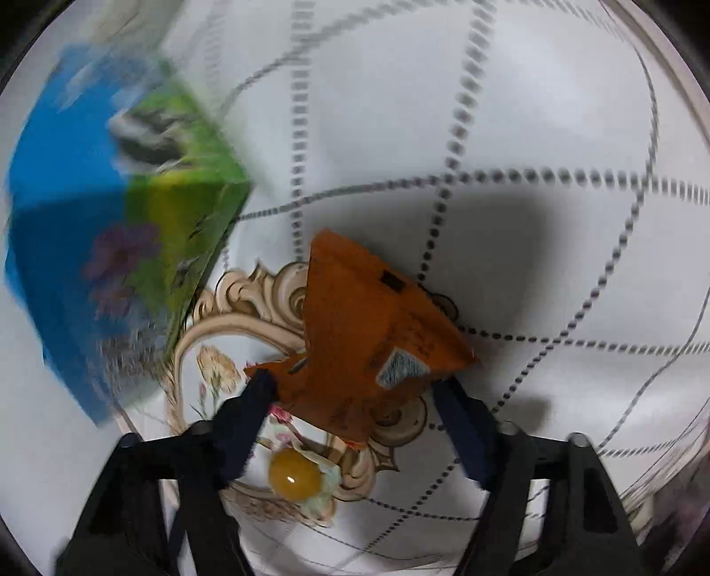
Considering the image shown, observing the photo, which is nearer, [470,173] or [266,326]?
[470,173]

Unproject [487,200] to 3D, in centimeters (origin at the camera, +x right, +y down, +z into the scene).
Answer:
(4.2, -3.1, 7.5)

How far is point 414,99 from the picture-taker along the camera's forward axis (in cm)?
6.8

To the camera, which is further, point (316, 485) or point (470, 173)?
point (316, 485)

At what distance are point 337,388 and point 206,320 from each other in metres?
0.138

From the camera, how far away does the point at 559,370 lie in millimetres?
83

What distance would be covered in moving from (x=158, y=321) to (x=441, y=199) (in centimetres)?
18.0

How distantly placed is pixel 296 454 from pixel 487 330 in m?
0.137

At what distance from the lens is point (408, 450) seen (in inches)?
4.86

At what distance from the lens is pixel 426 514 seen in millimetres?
117

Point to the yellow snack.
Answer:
(295, 479)

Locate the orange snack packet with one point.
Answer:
(368, 337)

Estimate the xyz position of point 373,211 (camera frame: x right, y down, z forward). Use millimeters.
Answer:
(7, -32, 95)

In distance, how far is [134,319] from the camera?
0.121 metres

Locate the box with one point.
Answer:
[111, 222]

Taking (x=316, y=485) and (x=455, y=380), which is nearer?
(x=455, y=380)

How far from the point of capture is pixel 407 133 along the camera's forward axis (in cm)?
7.4

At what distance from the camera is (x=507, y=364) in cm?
9.3

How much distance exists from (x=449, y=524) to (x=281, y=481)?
0.362ft

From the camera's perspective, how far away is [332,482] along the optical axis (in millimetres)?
150
